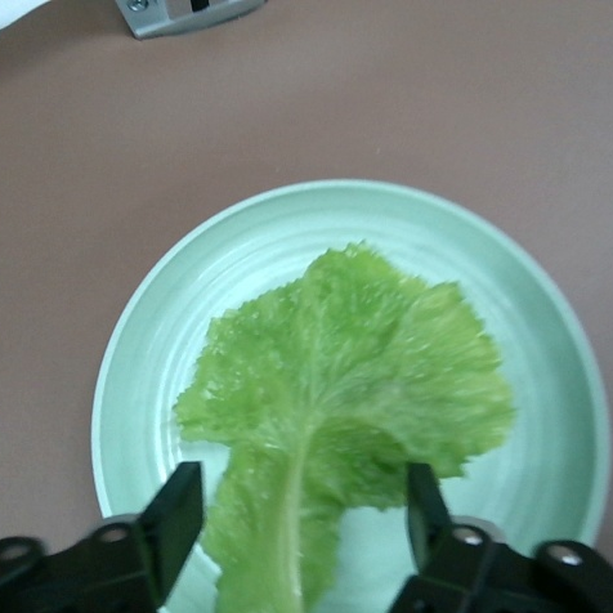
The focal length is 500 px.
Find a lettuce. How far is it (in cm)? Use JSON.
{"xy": [354, 372], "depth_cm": 19.6}
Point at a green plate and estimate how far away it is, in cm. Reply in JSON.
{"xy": [538, 486], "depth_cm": 19.8}
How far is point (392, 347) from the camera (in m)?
0.199
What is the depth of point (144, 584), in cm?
8.9
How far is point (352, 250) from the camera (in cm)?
21.9
